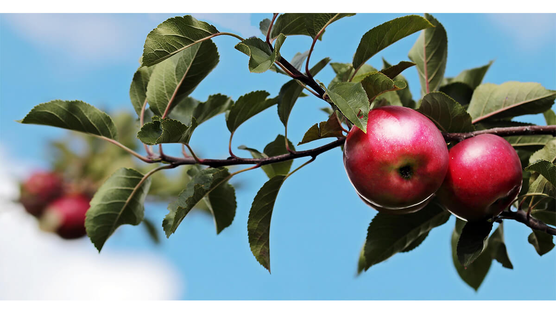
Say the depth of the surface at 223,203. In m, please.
Maybe 0.583 meters.

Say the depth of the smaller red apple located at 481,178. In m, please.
Maybe 0.488 meters.

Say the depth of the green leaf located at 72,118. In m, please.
Maybe 0.557 meters.

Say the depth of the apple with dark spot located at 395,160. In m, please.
Maybe 0.465 meters.

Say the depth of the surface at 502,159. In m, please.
Maybe 0.490 meters.

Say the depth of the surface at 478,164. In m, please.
Maybe 0.486 meters.

